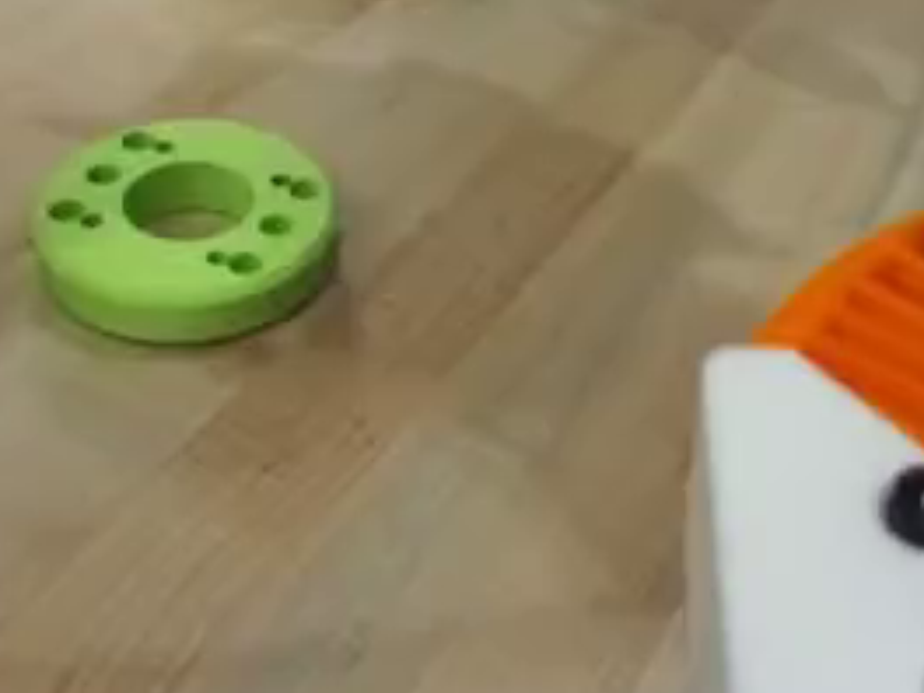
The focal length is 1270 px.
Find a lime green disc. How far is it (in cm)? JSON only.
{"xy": [183, 215], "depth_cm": 41.0}
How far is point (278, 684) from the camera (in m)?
0.29
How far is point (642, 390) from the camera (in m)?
0.39
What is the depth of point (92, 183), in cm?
39.6
